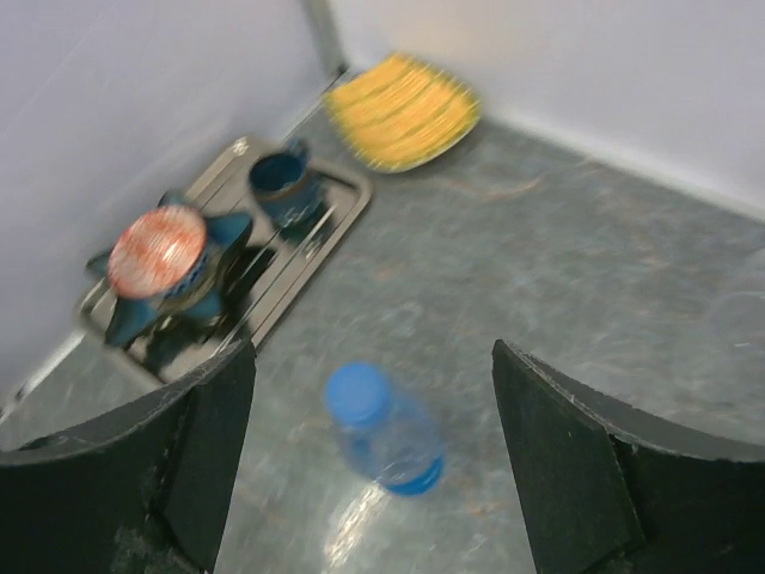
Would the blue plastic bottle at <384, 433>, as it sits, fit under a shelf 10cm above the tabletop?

no

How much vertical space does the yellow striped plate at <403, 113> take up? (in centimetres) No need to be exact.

3cm

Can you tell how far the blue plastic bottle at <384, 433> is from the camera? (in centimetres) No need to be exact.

26cm

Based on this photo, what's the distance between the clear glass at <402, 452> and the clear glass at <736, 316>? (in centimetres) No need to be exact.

36cm

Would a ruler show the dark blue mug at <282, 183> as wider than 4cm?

yes

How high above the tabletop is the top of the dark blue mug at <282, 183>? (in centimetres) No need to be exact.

7cm

